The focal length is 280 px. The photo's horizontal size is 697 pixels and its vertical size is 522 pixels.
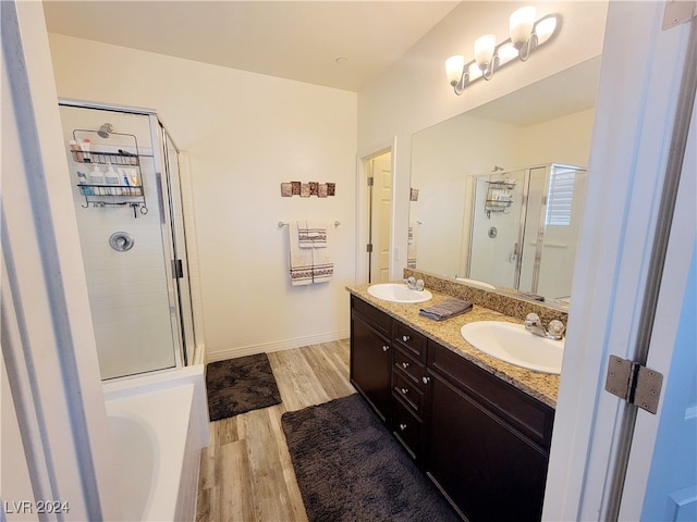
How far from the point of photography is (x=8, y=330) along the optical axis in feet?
1.12

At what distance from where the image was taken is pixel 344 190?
3021 mm

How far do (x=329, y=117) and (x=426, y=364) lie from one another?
2510 mm

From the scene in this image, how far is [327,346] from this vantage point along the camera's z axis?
10.3ft

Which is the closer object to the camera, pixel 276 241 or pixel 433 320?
pixel 433 320

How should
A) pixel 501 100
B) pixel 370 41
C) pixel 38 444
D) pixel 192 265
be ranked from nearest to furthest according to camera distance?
1. pixel 38 444
2. pixel 501 100
3. pixel 370 41
4. pixel 192 265

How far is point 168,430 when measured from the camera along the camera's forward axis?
1318 millimetres

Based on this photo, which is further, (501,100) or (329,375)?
(329,375)

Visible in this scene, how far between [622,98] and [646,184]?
175mm

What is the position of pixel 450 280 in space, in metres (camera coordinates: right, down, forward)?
(0.70, 0.13, 1.96)

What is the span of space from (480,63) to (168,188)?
7.00 feet

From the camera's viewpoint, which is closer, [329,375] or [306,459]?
[306,459]

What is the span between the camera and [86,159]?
1.94m

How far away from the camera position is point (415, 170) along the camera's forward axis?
7.29 feet

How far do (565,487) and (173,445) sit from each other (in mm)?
1418

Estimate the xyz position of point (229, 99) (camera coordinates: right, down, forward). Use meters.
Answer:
(-1.05, -1.42, 2.50)

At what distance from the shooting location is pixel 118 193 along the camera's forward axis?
80.6 inches

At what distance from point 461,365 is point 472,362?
0.08m

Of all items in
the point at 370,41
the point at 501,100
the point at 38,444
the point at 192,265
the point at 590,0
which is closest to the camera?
the point at 38,444

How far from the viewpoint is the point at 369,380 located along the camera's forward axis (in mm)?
2020

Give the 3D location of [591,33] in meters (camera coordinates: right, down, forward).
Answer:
(0.98, -0.92, 1.14)

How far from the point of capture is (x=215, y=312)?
2699mm

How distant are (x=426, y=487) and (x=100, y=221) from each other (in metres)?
2.76
